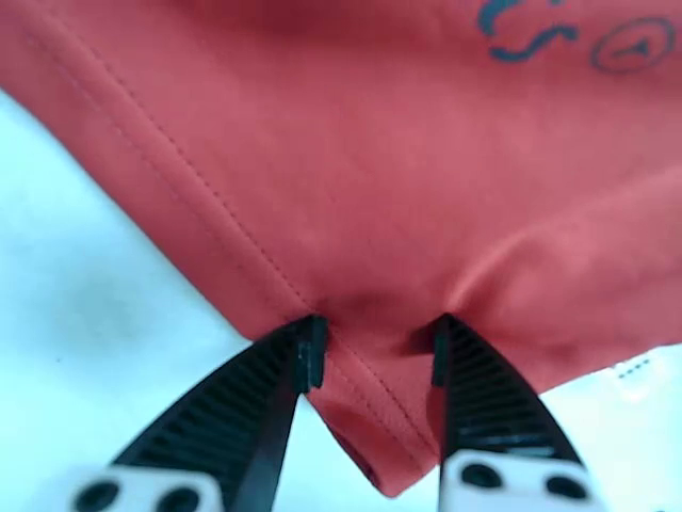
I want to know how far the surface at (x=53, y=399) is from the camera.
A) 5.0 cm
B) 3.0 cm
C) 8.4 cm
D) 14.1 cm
D) 14.1 cm

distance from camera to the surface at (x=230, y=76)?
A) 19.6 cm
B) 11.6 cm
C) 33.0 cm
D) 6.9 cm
B) 11.6 cm

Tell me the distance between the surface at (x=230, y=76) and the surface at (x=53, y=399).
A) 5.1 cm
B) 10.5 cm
B) 10.5 cm

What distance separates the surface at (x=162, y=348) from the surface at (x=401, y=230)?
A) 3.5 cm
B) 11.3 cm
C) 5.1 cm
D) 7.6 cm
D) 7.6 cm

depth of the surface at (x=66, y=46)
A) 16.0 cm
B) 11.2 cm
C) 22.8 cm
B) 11.2 cm

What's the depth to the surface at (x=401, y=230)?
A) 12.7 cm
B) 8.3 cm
A) 12.7 cm

